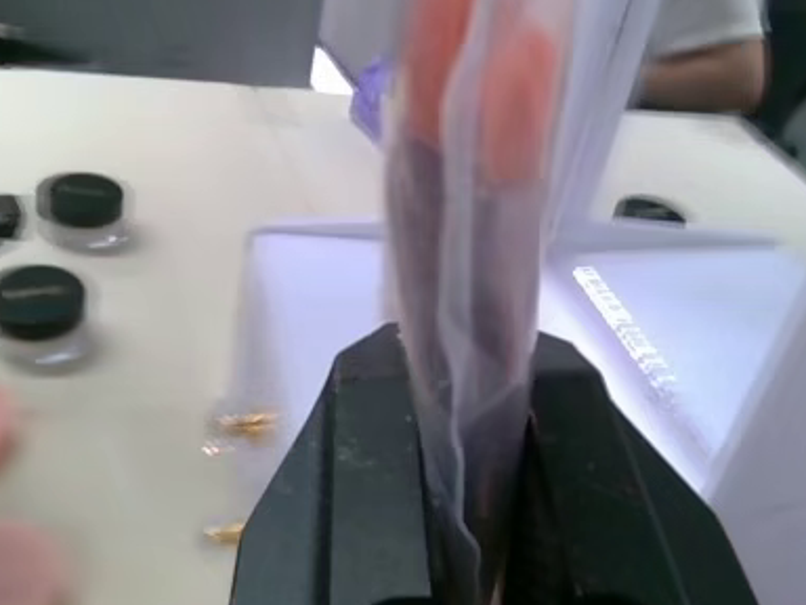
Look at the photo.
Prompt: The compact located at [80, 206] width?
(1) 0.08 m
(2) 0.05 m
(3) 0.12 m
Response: (2)

